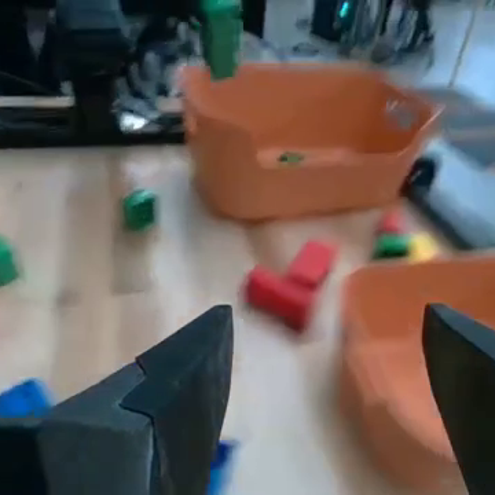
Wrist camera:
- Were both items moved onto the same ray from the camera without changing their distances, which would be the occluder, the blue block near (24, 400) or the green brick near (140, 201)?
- the blue block
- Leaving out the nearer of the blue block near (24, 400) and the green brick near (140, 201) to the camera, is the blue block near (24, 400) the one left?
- no
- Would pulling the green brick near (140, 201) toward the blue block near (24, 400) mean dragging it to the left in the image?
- yes
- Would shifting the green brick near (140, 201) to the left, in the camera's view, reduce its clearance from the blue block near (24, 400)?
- yes
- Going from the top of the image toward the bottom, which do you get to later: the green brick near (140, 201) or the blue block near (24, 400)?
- the blue block
